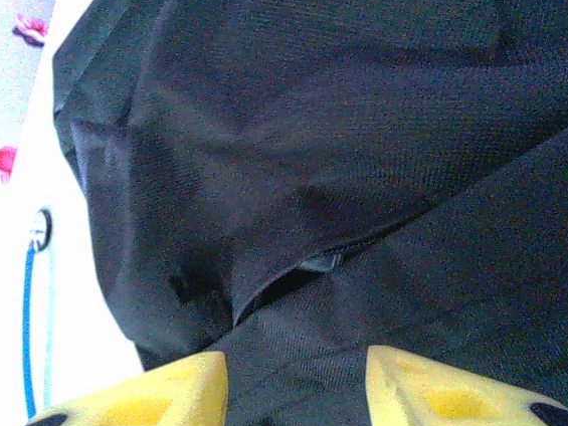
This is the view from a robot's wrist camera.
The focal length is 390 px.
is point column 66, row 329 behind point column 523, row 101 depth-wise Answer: yes
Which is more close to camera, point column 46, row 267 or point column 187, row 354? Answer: point column 187, row 354
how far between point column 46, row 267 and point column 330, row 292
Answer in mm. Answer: 364
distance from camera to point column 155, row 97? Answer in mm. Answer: 118
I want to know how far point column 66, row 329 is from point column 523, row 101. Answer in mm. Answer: 378
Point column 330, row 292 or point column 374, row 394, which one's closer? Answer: point column 374, row 394
